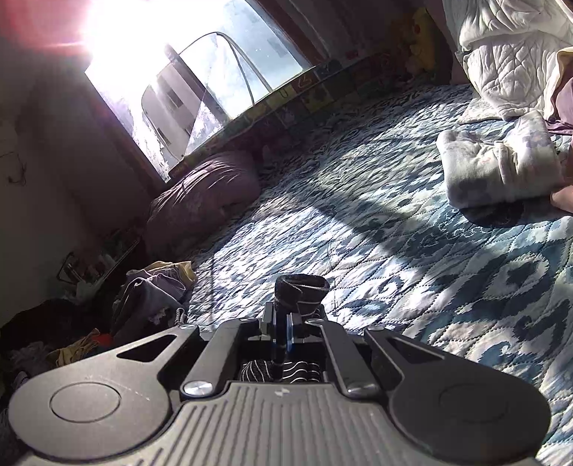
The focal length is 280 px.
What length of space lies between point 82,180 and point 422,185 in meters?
2.536

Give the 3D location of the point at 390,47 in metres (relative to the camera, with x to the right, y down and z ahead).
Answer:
(0.663, -1.180, 1.386)

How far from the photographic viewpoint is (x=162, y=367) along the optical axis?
61 mm

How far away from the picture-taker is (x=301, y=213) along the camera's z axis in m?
0.829

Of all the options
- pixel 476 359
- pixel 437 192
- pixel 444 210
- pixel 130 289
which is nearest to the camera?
pixel 476 359

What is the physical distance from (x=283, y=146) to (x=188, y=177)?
65.7cm

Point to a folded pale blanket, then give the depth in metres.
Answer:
(500, 168), 0.304 metres

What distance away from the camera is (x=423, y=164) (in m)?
0.588

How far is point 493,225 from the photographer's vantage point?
31.6 cm

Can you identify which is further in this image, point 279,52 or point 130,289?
point 279,52

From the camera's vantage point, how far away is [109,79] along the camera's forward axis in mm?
1617

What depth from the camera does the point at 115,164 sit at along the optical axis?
1.894m

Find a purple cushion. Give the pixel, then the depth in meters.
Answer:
(209, 198), 1.336 meters

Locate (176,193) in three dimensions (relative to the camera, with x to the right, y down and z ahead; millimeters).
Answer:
(-593, -214, 1413)

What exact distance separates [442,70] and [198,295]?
1.548m

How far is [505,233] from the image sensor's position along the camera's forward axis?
11.41 inches

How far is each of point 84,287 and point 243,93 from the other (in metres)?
1.572

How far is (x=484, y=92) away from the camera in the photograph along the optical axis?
53.8cm

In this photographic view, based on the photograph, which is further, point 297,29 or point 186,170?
point 186,170
